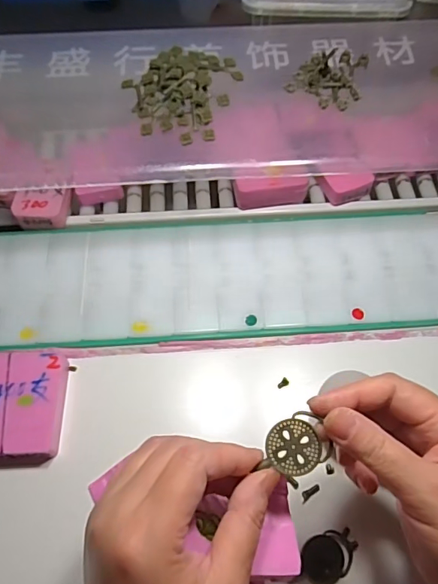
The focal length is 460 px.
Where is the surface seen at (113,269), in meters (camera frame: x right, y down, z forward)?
(-0.096, -0.020, 0.420)

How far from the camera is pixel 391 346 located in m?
0.392

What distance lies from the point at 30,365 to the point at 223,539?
0.729 feet

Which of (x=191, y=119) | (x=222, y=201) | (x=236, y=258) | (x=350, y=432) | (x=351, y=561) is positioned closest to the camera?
(x=350, y=432)

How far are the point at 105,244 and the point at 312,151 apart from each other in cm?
23.1

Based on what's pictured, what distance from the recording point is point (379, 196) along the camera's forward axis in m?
0.480

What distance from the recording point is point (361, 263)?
0.420 metres

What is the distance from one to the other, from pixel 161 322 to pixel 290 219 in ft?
0.536

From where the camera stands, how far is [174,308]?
1.320 ft

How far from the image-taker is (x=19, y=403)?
1.146 feet

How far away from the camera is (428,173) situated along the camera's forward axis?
489 millimetres

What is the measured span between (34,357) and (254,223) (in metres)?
0.229

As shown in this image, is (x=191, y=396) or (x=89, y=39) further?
(x=89, y=39)

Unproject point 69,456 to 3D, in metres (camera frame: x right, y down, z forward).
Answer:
(-0.116, 0.127, 0.355)

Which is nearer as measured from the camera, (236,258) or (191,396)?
(191,396)

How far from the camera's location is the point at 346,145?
48.1 centimetres

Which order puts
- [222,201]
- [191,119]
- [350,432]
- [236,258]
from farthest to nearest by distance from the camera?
[222,201] → [236,258] → [191,119] → [350,432]

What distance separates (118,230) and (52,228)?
2.46 inches

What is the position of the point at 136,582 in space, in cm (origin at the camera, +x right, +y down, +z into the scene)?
(-3.3, 11.6, 18.0)

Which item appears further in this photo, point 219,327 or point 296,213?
point 296,213

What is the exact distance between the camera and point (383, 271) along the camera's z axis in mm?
418

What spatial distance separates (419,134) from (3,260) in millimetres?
435

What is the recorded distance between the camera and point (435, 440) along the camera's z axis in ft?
0.759
